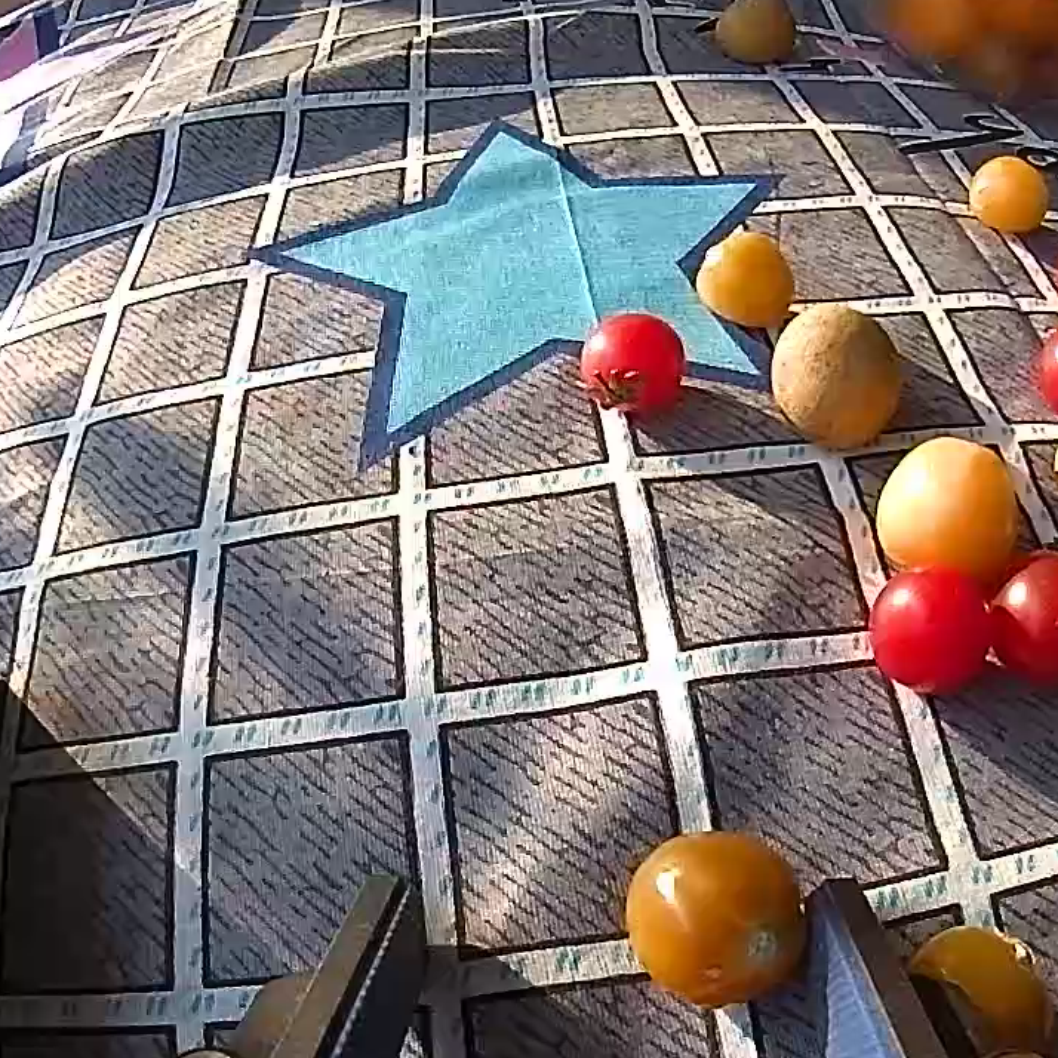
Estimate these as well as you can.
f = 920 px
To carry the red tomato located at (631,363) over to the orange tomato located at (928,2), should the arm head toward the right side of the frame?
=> yes
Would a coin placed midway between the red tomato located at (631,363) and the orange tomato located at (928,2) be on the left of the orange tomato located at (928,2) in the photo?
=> yes
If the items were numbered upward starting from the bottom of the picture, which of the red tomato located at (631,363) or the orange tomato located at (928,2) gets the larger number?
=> the orange tomato
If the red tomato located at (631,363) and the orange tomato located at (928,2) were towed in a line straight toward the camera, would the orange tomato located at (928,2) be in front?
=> no
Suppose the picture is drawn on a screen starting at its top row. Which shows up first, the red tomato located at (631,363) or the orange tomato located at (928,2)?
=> the orange tomato
